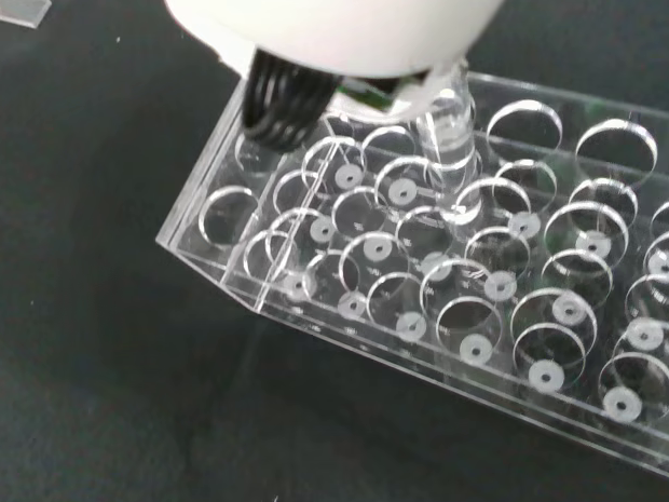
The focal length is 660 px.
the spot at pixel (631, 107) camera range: 247 mm
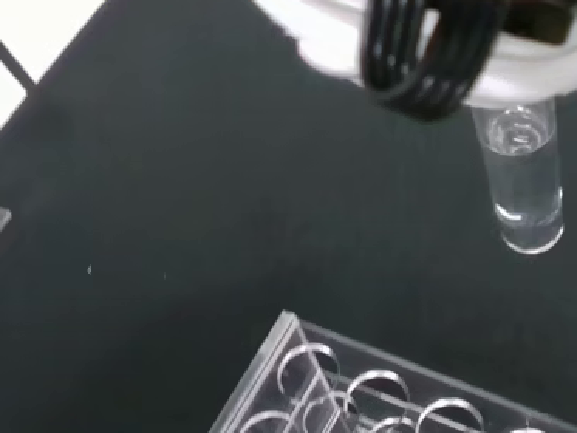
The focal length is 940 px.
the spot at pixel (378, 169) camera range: 415 mm
